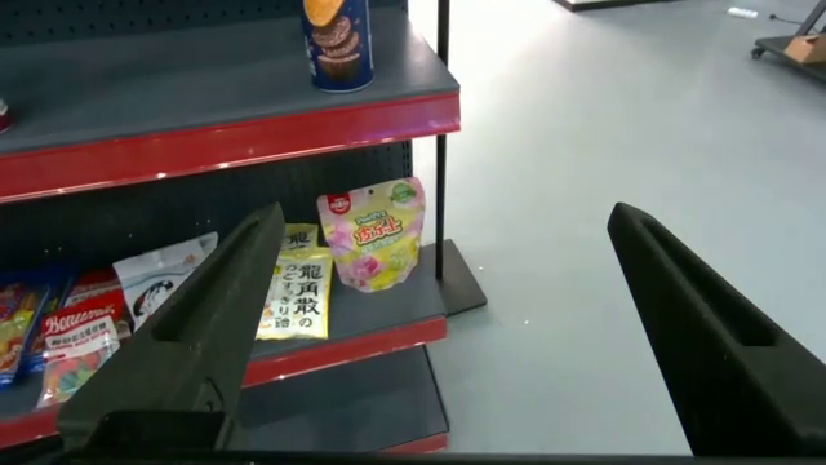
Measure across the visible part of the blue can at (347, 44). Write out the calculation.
Physical size ≈ 6.3 cm
Edges: (306, 47), (371, 43)
Size in pixels = √((371 − 306)² + (47 − 43)²) = 65 px
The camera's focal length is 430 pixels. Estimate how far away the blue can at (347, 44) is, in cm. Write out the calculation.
Distance = focal length × physical size / size in pixels = 430 × 6.3 / 65 = 41.7 cm
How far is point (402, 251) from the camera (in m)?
0.768
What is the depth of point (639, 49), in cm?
296.1
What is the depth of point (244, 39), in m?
0.567
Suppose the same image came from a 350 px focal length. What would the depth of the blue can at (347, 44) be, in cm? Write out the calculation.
Distance = focal length × physical size / size in pixels = 350 × 6.3 / 65 = 33.9 cm
